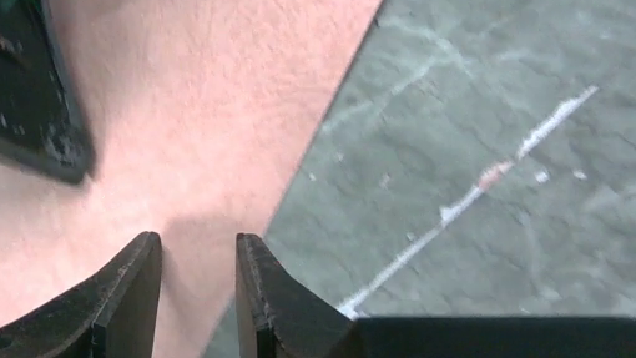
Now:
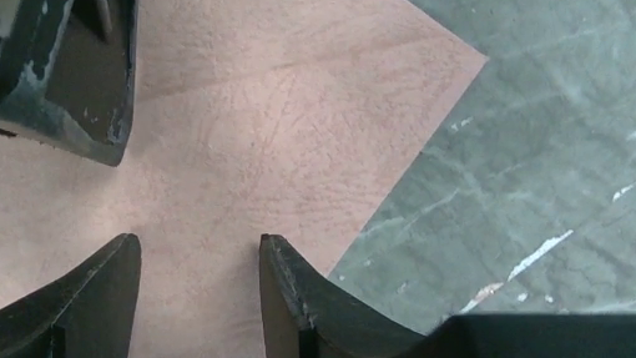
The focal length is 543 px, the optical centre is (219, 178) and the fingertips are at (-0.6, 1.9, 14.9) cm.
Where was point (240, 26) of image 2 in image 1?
out of view
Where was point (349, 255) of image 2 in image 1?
[315, 150]
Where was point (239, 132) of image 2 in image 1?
[174, 39]
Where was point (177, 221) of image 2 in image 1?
[133, 139]
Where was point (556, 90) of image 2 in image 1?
out of view
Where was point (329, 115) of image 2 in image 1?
[260, 3]
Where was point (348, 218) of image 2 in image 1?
[304, 110]
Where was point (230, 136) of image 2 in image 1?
[166, 46]
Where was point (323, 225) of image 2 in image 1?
[278, 121]
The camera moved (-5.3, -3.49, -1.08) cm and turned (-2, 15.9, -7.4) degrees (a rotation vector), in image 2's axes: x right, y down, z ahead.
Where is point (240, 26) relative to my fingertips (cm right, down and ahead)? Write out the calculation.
Match in image 1: out of view, so can't triangulate
Depth ≈ 15.0 cm
Right of the camera = (x − centre x) × depth / focal length = (240 − 219) × 15.0 / 543 = 0.6 cm
Down from the camera = (y − centre y) × depth / focal length = (26 − 178) × 15.0 / 543 = -4.2 cm
From the fingertips = (right, down, depth) − fingertips = (0.6, -4.2, 15.0) − (-0.6, 1.9, 14.9) = (1.2, -6.1, 0.1) cm
If I closed now, would that point be between the fingertips? no
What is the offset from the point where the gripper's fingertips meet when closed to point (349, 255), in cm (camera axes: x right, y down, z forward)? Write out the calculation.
Match in image 1: (315, 150)
Lens distortion: small
Corrected for the turn = (315, 150) rotated by (2, -15.9, 7.4) degrees = (168, 134)
Shift in x = 168 − 349 = -181 px
Pixels from centre = 168 − 219 = -51 px
Depth = (focal length × move right − pixels from centre × move ahead) / shift = (543 × (-5.3) − (-51) × (-1.08)) / (-181) = (-2877.9 − 55.08) / (-181) = -2932.98 / (-181) = 16.2 cm
Right of the camera = (x − centre x) × depth / focal length = (349 − 219) × 16.2 / 543 = 3.9 cm
Down from the camera = (y − centre y) × depth / focal length = (255 − 178) × 16.2 / 543 = 2.3 cm
From the fingertips = (right, down, depth) − fingertips = (3.9, 2.3, 16.2) − (-0.6, 1.9, 14.9) = (4.5, 0.4, 1.3) cm
If I closed now, would that point be between the fingertips? maybe
